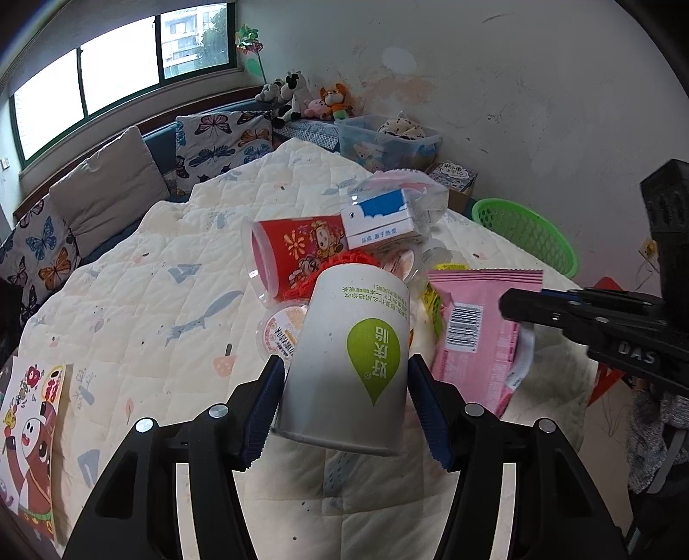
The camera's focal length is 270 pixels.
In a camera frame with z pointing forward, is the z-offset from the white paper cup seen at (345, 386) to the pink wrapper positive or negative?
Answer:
positive
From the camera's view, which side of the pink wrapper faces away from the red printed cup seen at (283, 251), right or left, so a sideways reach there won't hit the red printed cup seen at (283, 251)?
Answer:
right
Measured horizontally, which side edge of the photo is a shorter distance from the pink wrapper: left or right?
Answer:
right
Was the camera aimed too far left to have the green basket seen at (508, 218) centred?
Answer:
yes
